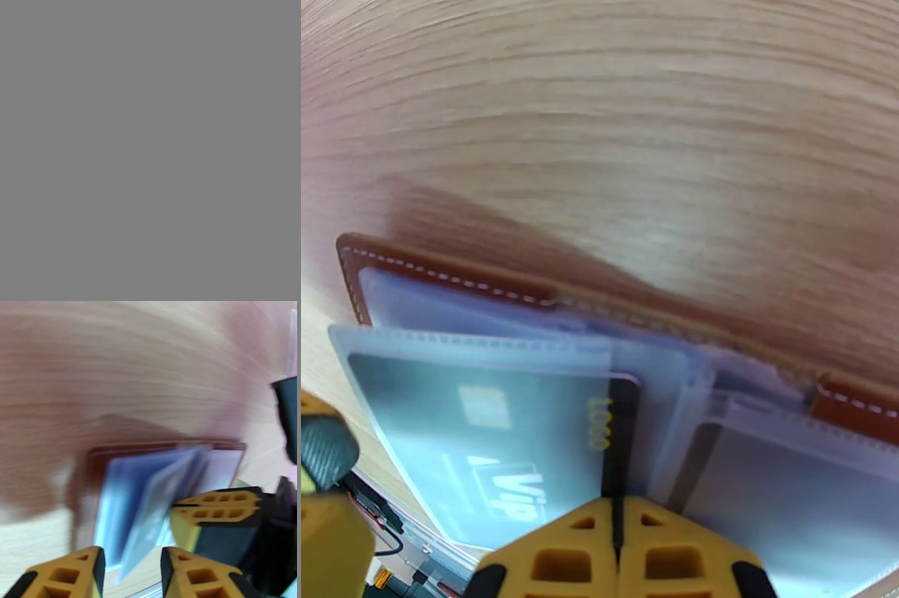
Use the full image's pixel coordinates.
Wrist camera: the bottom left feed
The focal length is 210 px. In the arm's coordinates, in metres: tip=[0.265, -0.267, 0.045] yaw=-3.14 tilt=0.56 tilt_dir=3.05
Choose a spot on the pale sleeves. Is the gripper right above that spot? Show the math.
Pale sleeves: pixel (147, 505)
Spot straight below the gripper: (103, 514)
Offset right in the picture: about 0.024 m
Offset up in the picture: about 0.003 m
Picture right, in the arm's axes = (cos(yaw), sin(yaw)) = (cos(-3.14), sin(-3.14)) = (-1.000, -0.002)
Picture up, in the arm's axes = (-sin(yaw), cos(yaw)) = (0.002, -1.000)
Move = offset right * picture right + offset up * picture up = 0.024 * (-1.000, -0.002) + 0.003 * (0.002, -1.000) = (-0.024, -0.003) m
New position = tip + move = (0.265, -0.267) + (-0.024, -0.003) = (0.241, -0.270) m
Length of the move = sqrt((-0.024)^2 + (-0.003)^2) = 0.024 m
Lined up (within 0.02 m)? 0.024 >= 0.02, so no
